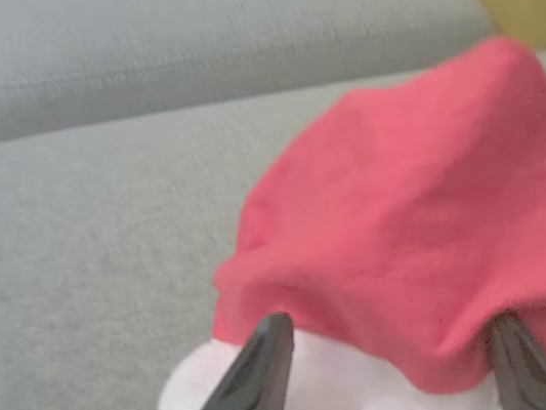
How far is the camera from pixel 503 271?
9.4 cm

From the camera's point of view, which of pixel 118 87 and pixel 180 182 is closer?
pixel 180 182

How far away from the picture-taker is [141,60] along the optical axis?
1.616 ft

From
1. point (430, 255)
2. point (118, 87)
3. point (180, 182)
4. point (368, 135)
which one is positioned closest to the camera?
point (430, 255)

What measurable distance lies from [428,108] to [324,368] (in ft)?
0.205

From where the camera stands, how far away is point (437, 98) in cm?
11.0

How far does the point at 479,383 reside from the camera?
91mm

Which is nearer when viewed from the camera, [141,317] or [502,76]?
[502,76]

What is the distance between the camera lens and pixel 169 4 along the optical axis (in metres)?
0.532

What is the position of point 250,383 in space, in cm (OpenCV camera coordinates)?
(-0.4, 3.0, 8.3)

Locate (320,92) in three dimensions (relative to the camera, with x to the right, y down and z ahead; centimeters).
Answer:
(3.3, -7.6, 35.8)

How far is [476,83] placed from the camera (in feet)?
0.342

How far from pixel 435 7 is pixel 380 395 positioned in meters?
0.538

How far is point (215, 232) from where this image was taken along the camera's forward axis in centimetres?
23.8

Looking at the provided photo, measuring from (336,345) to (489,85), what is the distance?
0.213 feet

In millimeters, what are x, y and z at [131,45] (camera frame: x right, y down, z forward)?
(-119, -137, 499)

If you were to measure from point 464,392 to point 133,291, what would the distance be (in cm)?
15.5

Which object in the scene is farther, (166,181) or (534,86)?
(166,181)

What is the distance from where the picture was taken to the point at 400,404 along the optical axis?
96 mm

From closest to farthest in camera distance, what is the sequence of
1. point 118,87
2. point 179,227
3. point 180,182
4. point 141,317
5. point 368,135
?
point 368,135 < point 141,317 < point 179,227 < point 180,182 < point 118,87

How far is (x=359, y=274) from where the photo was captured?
3.87 inches

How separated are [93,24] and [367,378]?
0.488 m

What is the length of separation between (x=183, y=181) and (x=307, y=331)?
17.5cm
